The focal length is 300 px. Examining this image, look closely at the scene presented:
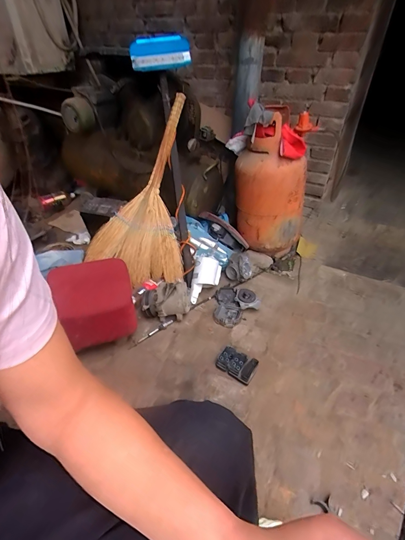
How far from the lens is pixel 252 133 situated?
1.208 metres

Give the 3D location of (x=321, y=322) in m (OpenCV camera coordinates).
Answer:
(0.455, 0.200, 1.146)

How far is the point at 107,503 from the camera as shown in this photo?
285mm

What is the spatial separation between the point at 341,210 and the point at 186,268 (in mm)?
971

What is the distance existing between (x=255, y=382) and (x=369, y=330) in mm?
481

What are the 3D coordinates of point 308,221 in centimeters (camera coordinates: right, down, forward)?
(61.4, -28.2, 174.3)

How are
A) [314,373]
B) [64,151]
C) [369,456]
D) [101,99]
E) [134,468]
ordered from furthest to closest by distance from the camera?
1. [64,151]
2. [101,99]
3. [314,373]
4. [369,456]
5. [134,468]

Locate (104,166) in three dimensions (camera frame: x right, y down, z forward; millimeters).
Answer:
(-520, -553, 1599)

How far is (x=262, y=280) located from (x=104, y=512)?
1.146m

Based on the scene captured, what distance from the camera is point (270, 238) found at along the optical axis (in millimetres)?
1376

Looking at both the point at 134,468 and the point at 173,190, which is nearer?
the point at 134,468

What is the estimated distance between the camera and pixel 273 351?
1.048 m

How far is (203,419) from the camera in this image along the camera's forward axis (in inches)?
14.45

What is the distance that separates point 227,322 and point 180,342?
19.1cm

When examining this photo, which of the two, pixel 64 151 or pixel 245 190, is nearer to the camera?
pixel 245 190

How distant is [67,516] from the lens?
1.023 ft

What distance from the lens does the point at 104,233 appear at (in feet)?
4.044

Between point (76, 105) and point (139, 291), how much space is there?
108.7cm

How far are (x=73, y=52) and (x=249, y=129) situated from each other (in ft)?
3.643

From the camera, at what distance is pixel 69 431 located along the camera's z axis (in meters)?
0.294

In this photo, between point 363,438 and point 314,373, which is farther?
point 314,373

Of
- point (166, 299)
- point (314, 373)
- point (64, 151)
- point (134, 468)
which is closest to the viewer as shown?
point (134, 468)

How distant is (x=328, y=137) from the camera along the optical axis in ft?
4.606
